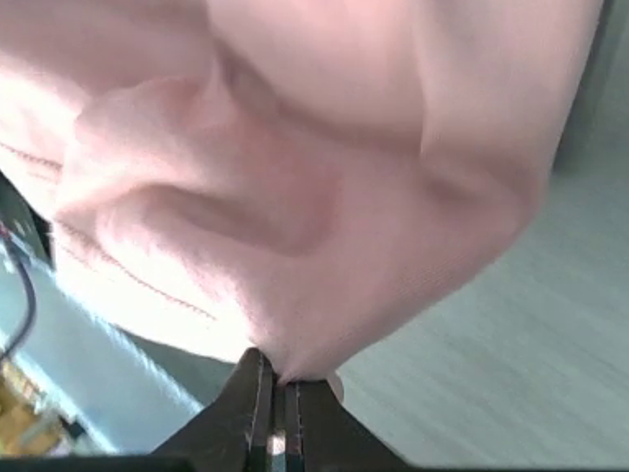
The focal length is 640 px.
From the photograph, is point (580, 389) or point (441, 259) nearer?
point (441, 259)

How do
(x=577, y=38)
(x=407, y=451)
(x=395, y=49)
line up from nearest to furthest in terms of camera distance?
(x=577, y=38)
(x=395, y=49)
(x=407, y=451)

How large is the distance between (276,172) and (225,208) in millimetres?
17

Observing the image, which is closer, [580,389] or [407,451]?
[580,389]

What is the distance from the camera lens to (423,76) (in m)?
0.150

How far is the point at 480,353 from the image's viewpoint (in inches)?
8.35

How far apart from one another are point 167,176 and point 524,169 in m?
0.086

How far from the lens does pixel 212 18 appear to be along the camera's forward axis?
18.9 cm

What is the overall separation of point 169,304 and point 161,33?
8.6 centimetres

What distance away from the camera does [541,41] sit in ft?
0.446

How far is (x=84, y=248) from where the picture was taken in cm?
18.2

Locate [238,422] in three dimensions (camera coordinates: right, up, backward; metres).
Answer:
(-0.011, -0.027, -0.093)

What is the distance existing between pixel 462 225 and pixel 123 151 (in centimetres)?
8.8

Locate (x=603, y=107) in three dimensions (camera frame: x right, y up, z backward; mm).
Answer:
(62, 27, -141)

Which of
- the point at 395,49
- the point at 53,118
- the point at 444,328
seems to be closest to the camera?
the point at 395,49

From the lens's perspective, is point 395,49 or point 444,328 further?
point 444,328

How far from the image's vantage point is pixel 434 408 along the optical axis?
248 mm

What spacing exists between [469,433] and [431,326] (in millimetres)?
51

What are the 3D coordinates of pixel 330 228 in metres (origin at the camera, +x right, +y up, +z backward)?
(0.004, 0.002, -0.154)

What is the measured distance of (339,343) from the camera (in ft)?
0.450

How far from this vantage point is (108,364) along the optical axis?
0.557m

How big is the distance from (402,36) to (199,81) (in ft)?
0.195

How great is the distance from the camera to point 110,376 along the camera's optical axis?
57.6cm
